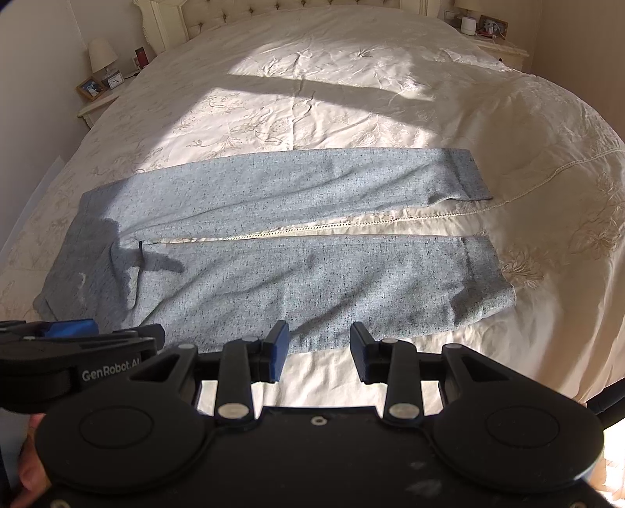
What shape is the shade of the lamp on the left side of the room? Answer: The lampshade is roughly cone-shaped, narrower at the top than at the bottom.
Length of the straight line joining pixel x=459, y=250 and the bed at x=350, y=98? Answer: 510 millimetres
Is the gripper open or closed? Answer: It is open.
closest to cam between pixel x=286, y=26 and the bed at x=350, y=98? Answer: the bed at x=350, y=98
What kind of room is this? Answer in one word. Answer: Bedroom
